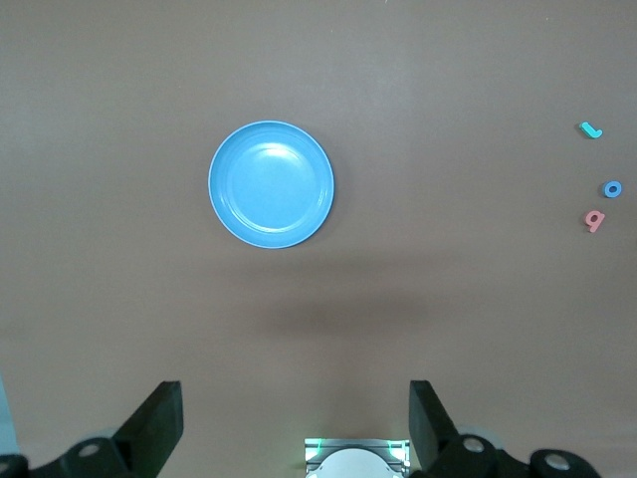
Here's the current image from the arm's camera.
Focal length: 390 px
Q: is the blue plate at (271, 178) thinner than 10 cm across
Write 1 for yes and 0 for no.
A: 0
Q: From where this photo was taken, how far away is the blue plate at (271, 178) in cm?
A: 61.6 cm
